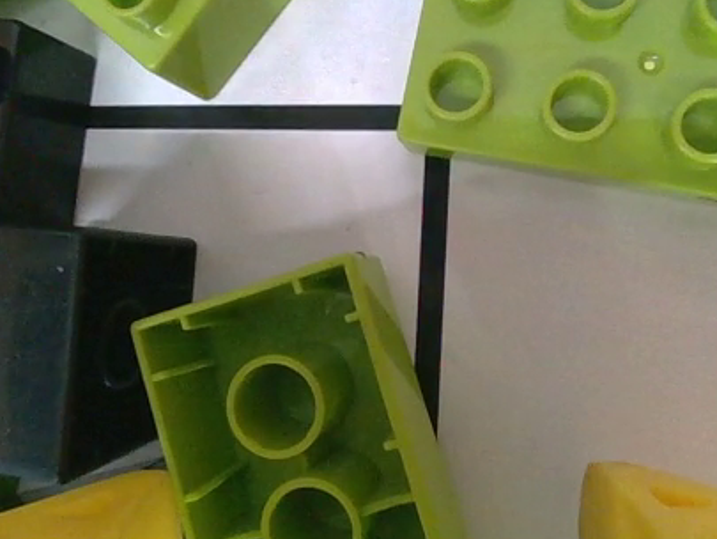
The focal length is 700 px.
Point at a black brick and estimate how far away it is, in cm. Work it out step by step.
Position in the image: (43, 346)
Edges: (43, 484), (73, 229)
Size in the image = sqrt((73 - 43)**2 + (484 - 229)**2) = 257 px
Real size ~ 3.1 cm
Depth = focal length * real size / size in the image = 700 * 3.1 / 257 = 8.4 cm
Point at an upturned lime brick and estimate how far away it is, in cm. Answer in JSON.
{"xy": [308, 470], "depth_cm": 9.2}
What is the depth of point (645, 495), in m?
0.078
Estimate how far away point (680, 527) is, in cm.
7.0
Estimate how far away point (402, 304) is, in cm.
10.7
